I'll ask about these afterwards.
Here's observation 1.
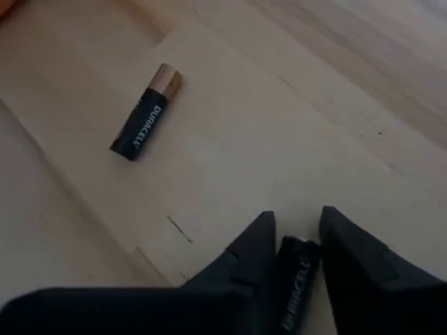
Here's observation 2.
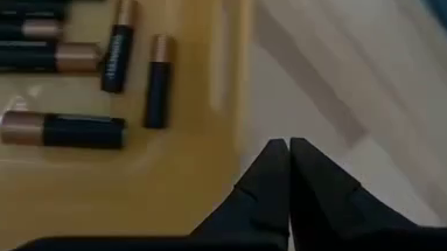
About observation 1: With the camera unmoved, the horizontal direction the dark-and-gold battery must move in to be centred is right.
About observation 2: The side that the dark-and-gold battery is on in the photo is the left.
